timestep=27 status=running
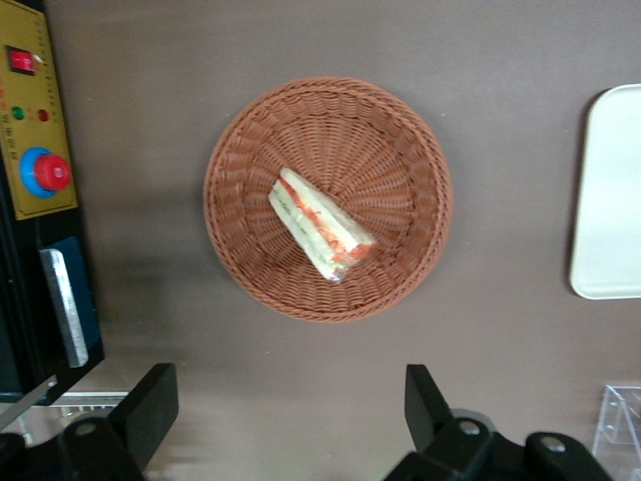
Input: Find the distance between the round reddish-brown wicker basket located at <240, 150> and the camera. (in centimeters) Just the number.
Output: 46.9
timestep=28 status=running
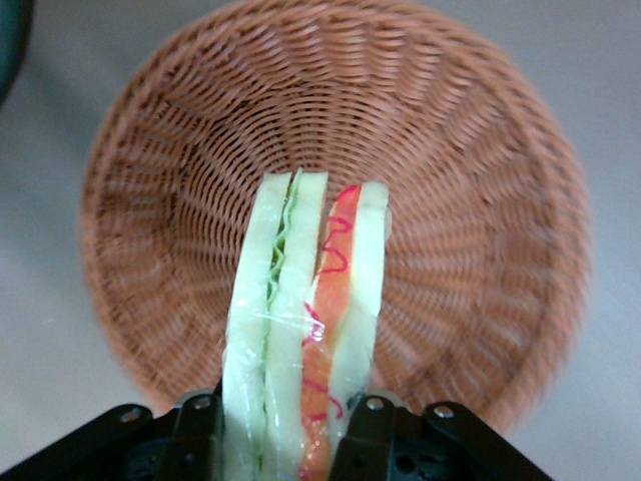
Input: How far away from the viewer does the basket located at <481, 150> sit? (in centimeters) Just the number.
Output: 21.8
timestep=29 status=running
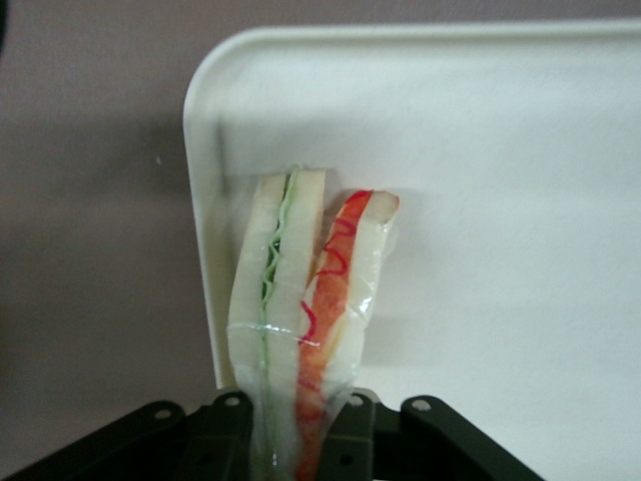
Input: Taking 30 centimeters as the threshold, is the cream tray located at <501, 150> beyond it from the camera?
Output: no
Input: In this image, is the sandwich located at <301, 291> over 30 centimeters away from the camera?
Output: no
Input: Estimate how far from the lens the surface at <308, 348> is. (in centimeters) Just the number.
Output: 12.2
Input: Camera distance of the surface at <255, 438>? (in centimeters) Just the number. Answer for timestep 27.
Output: 63.8
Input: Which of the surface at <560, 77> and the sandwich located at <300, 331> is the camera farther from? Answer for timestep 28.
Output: surface at <560, 77>
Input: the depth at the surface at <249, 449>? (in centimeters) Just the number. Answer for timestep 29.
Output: 11.4
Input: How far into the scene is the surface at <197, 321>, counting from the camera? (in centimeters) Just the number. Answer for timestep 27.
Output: 58.2
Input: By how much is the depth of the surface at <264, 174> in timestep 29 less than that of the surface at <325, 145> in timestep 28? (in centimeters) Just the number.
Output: 8.0
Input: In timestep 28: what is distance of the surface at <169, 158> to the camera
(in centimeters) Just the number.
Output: 25.5
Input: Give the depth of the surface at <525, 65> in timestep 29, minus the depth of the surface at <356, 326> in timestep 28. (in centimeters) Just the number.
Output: 2.5
